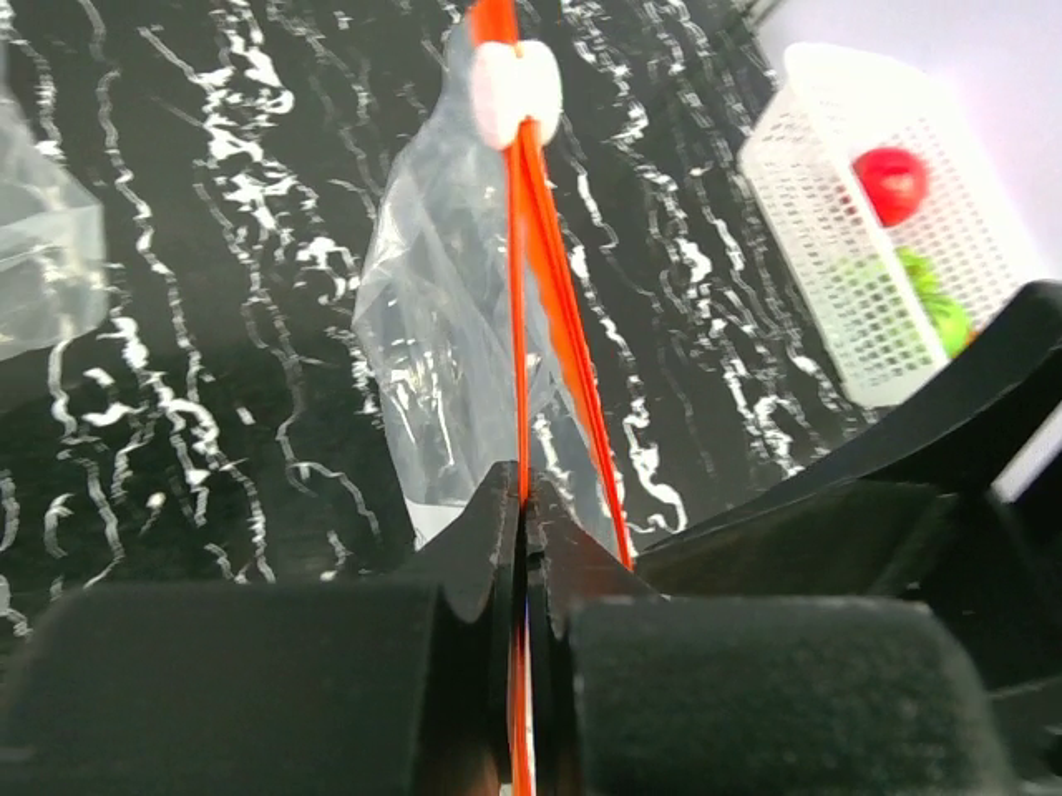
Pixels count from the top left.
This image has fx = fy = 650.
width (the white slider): 0.6 inches.
